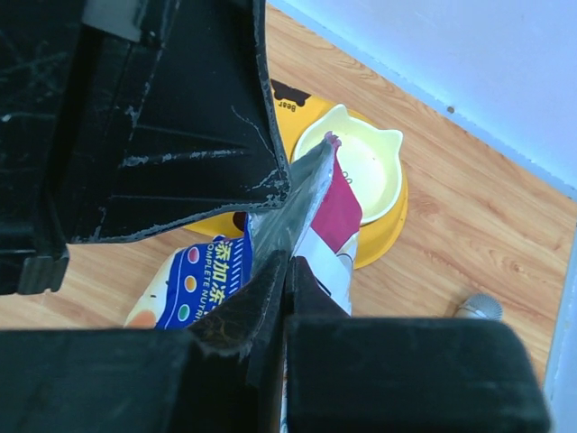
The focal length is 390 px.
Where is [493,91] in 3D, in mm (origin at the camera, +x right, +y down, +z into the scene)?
(282, -172, 517)

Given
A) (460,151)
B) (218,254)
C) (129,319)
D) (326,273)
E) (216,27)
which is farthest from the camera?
(460,151)

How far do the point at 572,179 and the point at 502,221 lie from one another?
173 millimetres

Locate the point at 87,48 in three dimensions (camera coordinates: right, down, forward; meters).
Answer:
(-0.032, -0.027, 0.063)

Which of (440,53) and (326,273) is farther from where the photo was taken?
(440,53)

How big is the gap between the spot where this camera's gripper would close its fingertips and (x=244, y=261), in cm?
9.4

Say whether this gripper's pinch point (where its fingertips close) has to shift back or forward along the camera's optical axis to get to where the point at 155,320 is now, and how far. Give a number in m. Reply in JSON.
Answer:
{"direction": "forward", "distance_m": 0.127}

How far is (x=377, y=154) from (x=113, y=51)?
0.424m

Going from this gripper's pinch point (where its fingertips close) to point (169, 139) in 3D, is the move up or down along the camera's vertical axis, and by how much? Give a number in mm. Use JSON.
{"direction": "up", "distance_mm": 37}

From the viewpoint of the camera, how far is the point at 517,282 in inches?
20.39

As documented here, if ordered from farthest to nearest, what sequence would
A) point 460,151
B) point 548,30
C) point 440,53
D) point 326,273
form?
point 460,151, point 440,53, point 548,30, point 326,273

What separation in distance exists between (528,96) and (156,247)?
1.651 feet

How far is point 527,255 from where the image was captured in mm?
533

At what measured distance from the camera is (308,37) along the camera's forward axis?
0.515 meters

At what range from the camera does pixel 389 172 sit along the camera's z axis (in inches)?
17.74

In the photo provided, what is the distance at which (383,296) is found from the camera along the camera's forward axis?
18.24 inches

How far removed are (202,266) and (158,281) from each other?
51 millimetres

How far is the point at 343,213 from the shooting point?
178 millimetres

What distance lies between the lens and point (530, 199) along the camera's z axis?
0.556 meters

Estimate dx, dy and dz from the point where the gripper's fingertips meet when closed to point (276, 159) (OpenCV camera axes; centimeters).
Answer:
(-0.4, -3.6, -2.2)

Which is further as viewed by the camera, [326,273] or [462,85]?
[462,85]

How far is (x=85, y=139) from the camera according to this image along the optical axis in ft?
0.234

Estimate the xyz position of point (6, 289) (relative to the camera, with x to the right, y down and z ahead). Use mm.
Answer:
(-46, 12, 65)

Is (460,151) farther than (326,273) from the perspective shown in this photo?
Yes

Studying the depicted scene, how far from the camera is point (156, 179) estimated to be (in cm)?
10.2

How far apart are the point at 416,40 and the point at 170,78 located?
1.632 ft

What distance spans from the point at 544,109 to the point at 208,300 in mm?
511
